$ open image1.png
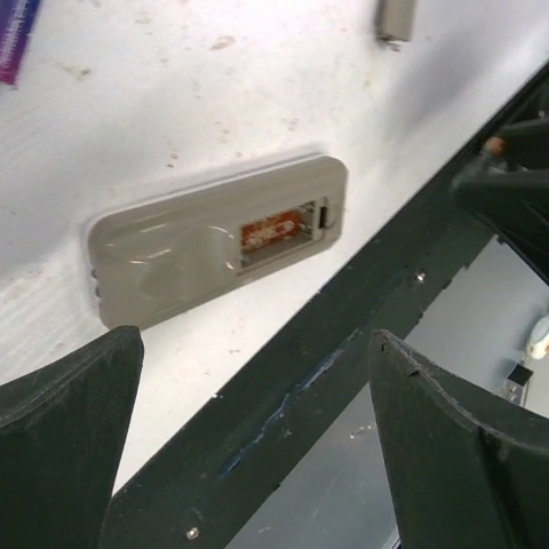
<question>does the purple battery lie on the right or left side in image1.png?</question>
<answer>Left</answer>
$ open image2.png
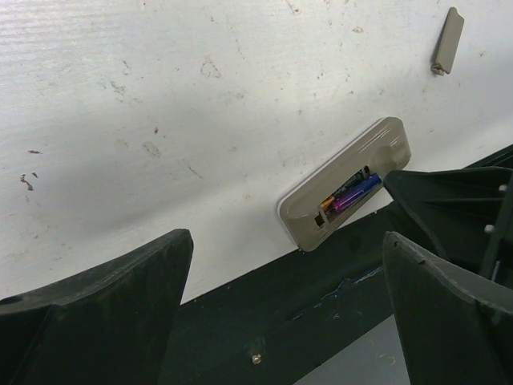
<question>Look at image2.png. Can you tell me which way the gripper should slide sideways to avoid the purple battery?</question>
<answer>Left</answer>
